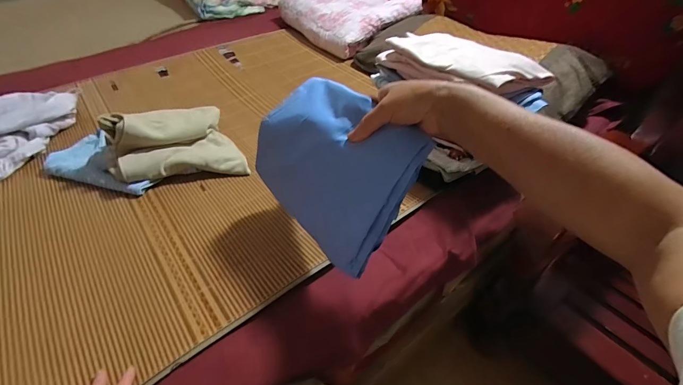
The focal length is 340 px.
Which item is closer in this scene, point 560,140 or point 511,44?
point 560,140

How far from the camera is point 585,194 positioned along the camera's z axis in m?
0.282

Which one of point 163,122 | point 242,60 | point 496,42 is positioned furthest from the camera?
point 242,60

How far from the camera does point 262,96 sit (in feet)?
3.199

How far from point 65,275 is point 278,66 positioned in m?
0.826

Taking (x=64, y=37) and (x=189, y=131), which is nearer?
(x=189, y=131)

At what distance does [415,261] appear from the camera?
55.7 cm

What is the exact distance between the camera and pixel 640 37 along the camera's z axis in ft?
2.538

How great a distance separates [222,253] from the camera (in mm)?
556

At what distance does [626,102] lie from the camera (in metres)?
0.838

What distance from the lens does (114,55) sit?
114.7 cm

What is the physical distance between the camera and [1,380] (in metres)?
0.404

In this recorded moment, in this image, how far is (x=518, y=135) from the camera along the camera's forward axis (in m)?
0.316

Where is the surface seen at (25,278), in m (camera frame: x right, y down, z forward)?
(-0.476, 0.130, 0.510)

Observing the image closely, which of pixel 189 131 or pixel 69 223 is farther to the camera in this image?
pixel 189 131

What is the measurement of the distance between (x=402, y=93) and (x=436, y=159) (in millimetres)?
293

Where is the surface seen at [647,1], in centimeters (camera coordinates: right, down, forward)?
(67.5, -42.0, 74.7)

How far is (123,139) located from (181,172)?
115 mm

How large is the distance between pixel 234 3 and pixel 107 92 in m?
0.676

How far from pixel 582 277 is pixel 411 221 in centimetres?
33.0

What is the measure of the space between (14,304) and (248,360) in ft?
1.154

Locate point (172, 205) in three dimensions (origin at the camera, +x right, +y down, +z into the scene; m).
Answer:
(-0.317, 0.024, 0.634)

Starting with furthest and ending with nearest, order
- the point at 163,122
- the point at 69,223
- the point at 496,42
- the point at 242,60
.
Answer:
the point at 242,60
the point at 496,42
the point at 163,122
the point at 69,223
